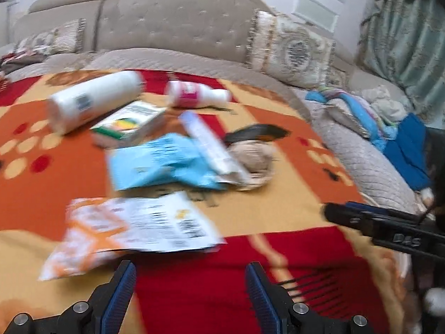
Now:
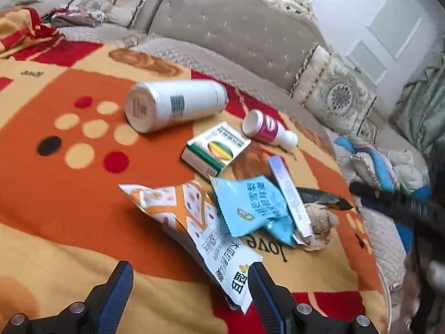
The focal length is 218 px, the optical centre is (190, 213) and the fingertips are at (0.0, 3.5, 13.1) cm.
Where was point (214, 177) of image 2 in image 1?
[120, 148]
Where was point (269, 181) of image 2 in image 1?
[181, 135]
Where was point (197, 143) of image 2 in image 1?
[103, 126]
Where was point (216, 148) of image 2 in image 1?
[119, 123]
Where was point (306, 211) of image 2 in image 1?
[229, 150]
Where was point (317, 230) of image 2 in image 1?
[250, 167]
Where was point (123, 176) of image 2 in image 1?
[46, 172]
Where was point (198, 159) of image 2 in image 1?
[104, 138]
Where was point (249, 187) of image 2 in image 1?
[153, 146]
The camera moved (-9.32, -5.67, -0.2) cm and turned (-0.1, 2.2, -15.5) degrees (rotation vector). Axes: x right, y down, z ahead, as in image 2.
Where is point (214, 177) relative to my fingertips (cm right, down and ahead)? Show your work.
Same point in image 1: (120, 148)
Lens distortion: small
Corrected for the turn = (120, 148) rotated by (0.1, -2.2, 15.5) degrees = (131, 129)
Shift in x = 131 − 214 = -83 px
Pixels from centre = 131 − 190 = -59 px
Depth = (focal length × move right − pixels from centre × move ahead) ÷ shift = (218 × (-9.32) − (-59) × (-0.2)) ÷ (-83) = (-2031.76 − 11.8) ÷ (-83) = -2043.56 ÷ (-83) = 24.6 cm
Right of the camera ≈ 2.8 cm
Down from the camera ≈ -4.2 cm
From the fingertips = (right, down, depth) − fingertips = (2.8, -4.2, 24.6) − (0.0, 3.5, 13.1) = (2.8, -7.7, 11.5) cm
Between the fingers? no
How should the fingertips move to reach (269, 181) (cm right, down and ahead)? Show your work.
Same point in image 1: (181, 135)
Lens distortion: small
Corrected for the turn = (181, 135) rotated by (0.1, -2.2, 15.5) degrees = (194, 134)
Shift in x = 194 − 269 = -75 px
Pixels from centre = 194 − 190 = 4 px
Depth = (focal length × move right − pixels from centre × move ahead) ÷ shift = (218 × (-9.32) − 4 × (-0.2)) ÷ (-75) = (-2031.76 − (-0.8)) ÷ (-75) = -2030.96 ÷ (-75) = 27.1 cm
Right of the camera ≈ 10.4 cm
Down from the camera ≈ -4.2 cm
From the fingertips = (right, down, depth) − fingertips = (10.4, -4.2, 27.1) − (0.0, 3.5, 13.1) = (10.4, -7.7, 14.0) cm
Between the fingers? no
